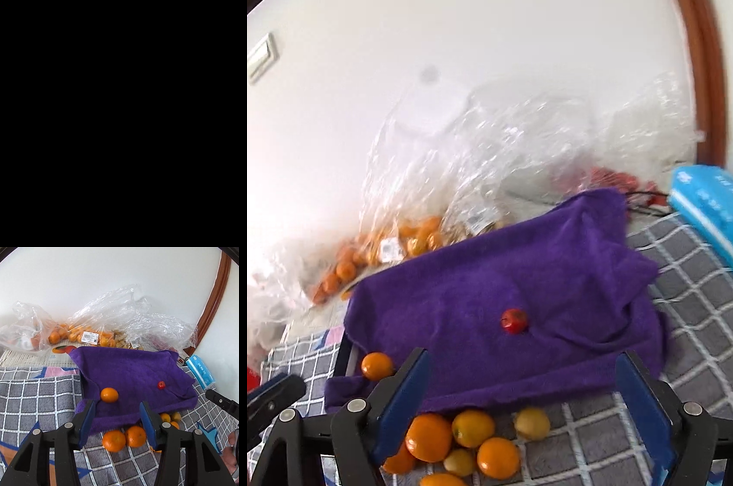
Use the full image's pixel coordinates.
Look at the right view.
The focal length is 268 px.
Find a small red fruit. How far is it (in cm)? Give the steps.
Location: (514, 321)
Edges: (500, 321), (527, 321)
Apparent span = 527 − 500 = 27 px
Real span ≈ 2.6 cm
Depth = focal length × real span ÷ apparent span = 268 × 2.6 ÷ 27 = 25.8 cm
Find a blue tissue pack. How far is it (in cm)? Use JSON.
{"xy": [731, 220], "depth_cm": 20.7}
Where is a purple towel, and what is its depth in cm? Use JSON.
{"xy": [501, 289], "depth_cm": 29.8}
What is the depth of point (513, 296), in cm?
28.5
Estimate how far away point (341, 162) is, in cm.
36.5
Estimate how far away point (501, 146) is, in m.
0.29
